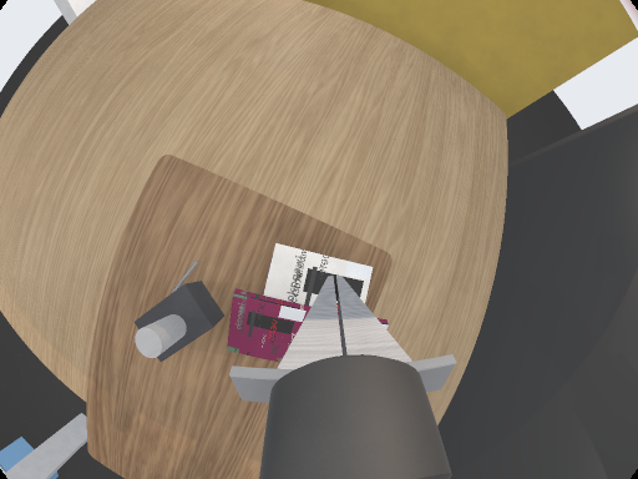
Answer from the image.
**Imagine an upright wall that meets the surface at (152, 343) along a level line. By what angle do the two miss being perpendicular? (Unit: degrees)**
roughly 1°

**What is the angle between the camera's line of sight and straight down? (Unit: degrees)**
roughly 12°

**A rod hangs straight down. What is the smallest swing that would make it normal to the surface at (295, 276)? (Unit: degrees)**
roughly 0°

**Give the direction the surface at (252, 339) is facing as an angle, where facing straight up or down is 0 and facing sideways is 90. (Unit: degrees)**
roughly 29°

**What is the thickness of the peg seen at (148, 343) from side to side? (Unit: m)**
roughly 0.02 metres

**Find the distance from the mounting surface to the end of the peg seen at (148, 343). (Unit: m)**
roughly 0.05 metres

